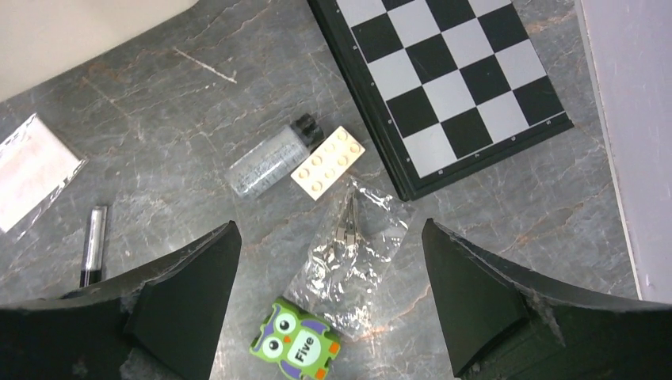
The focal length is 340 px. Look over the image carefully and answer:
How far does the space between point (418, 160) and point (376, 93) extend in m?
0.067

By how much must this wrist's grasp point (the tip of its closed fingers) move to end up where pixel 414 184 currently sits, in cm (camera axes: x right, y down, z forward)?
(6.9, -2.2, 13.7)

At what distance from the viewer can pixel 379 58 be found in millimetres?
292

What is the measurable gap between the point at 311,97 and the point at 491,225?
0.209 meters

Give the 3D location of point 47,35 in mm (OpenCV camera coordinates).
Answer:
(-126, -69, 149)

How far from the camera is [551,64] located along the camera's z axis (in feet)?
1.105

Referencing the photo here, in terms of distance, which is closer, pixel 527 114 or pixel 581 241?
pixel 527 114

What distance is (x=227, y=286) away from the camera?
133mm

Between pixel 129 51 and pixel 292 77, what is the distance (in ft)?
0.516

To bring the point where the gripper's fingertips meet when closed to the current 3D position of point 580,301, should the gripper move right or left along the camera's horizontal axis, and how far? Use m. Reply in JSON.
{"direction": "right", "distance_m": 0.049}

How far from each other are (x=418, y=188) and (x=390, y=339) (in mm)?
143

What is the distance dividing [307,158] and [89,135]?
0.676ft

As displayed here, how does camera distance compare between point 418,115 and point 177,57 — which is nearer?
point 418,115

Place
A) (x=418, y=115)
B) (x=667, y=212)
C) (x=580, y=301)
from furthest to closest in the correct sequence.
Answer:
(x=667, y=212) → (x=418, y=115) → (x=580, y=301)

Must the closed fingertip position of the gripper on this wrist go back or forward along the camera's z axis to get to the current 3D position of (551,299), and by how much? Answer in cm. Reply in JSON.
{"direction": "back", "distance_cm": 8.3}

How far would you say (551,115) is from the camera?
0.294 m

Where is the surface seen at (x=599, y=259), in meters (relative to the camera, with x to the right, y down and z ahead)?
(0.254, 0.065, 0.325)

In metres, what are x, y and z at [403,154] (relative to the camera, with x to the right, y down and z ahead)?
(0.058, -0.031, 0.288)

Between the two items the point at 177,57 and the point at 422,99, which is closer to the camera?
the point at 422,99

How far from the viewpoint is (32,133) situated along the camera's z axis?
313mm

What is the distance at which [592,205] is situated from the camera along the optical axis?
0.329 meters

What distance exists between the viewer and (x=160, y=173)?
316 millimetres

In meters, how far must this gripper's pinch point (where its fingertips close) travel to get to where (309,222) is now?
0.170

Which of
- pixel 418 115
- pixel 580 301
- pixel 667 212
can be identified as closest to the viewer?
pixel 580 301

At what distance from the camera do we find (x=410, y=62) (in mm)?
293

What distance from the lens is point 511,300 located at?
0.075 metres

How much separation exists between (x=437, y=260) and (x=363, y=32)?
0.231m
